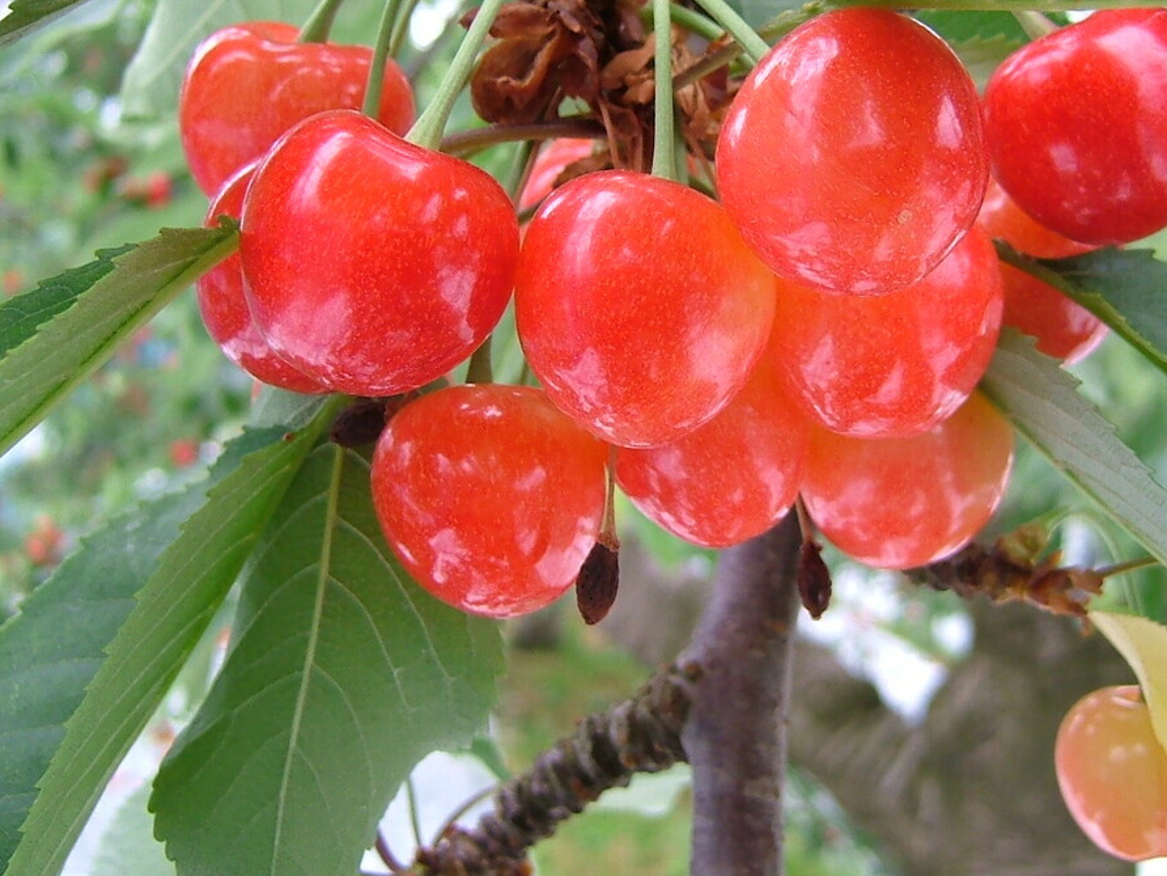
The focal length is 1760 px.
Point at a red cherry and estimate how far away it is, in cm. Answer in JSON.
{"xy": [853, 153], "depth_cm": 13.5}
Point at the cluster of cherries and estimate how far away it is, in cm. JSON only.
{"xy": [708, 307], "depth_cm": 14.3}
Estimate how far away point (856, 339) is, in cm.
14.9
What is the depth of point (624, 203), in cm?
14.4
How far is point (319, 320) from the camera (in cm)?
14.3
